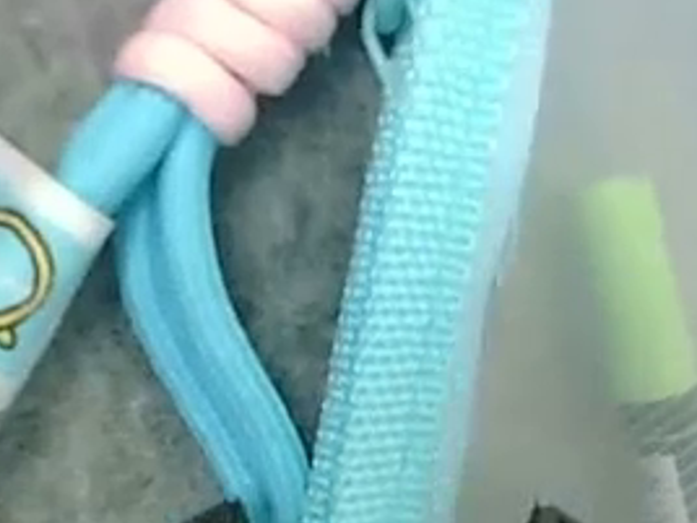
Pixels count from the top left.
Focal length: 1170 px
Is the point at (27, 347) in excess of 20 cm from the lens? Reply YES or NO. NO
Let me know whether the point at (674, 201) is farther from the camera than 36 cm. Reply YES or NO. NO
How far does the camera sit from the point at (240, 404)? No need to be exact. 13 cm
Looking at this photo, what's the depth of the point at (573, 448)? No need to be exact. 14 cm
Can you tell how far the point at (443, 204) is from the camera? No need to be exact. 12 cm
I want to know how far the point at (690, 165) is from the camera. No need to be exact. 15 cm
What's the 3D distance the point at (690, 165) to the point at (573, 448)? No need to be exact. 4 cm
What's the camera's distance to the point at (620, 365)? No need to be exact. 15 cm
